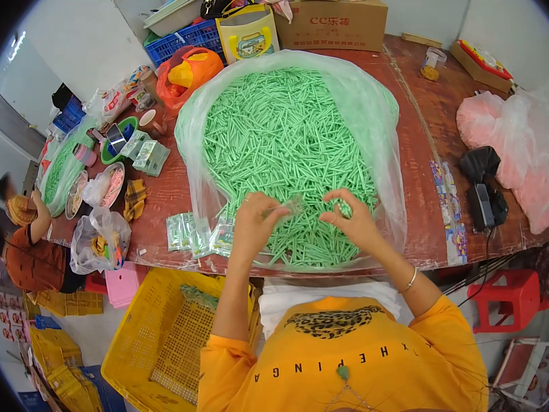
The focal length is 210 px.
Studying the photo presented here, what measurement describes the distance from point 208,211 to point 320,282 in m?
0.372

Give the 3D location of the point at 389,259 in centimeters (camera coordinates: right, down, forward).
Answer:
(20.1, 9.3, 32.5)

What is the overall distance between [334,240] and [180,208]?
1.451ft

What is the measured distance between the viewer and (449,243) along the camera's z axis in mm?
426

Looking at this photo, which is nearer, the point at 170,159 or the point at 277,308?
the point at 277,308

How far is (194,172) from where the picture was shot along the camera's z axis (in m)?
0.477

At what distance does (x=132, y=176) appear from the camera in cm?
70.2

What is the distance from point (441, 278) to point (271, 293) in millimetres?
1238

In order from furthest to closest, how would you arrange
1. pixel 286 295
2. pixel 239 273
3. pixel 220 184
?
pixel 286 295 → pixel 220 184 → pixel 239 273

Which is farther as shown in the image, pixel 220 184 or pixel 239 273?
pixel 220 184

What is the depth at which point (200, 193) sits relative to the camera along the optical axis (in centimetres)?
49.0

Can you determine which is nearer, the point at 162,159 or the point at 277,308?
the point at 277,308

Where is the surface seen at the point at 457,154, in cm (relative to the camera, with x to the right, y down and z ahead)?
(61.0, -18.2, 49.6)

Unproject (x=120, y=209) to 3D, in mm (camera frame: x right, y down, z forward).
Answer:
(-588, 5, 652)

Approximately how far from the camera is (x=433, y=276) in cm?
100.9

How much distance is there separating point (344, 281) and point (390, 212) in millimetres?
255

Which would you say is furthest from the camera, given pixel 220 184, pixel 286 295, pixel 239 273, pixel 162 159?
pixel 162 159

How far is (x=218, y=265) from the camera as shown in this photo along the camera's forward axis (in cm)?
50.5

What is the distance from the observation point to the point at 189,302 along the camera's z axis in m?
0.905

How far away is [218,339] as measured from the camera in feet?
1.082

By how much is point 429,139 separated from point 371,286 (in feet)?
1.690

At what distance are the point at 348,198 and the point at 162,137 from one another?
73.4 cm

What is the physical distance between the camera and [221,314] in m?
0.347
